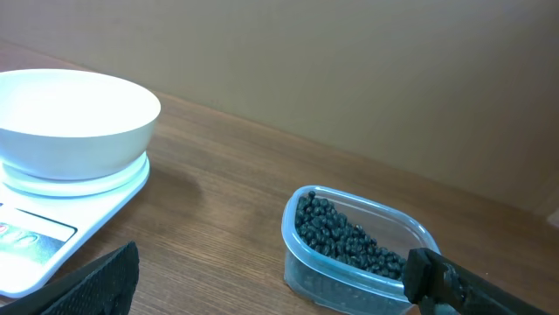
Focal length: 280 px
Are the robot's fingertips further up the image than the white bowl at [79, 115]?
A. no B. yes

A

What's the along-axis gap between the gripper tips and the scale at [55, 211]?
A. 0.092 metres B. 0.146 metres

B

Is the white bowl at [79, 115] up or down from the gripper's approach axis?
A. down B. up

A

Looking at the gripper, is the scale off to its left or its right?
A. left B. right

A

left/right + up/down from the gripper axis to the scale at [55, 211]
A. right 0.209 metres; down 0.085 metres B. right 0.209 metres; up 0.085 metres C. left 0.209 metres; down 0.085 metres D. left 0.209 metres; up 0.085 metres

C

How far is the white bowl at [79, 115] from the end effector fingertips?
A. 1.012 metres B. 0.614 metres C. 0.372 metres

C

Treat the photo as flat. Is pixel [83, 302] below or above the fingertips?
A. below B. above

A

